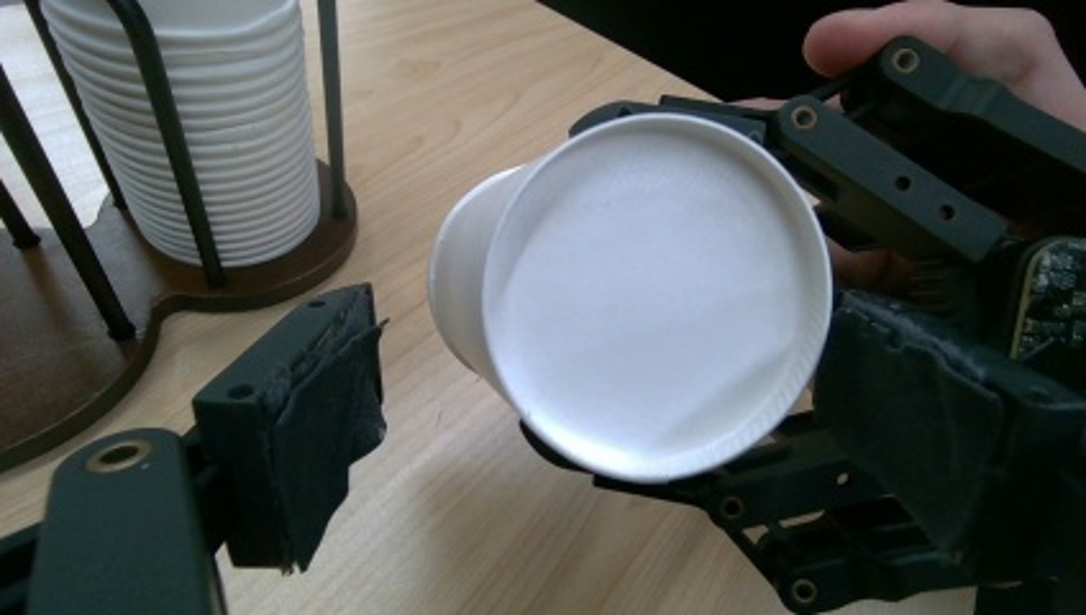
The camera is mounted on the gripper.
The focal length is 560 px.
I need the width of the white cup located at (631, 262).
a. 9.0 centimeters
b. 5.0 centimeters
b. 5.0 centimeters
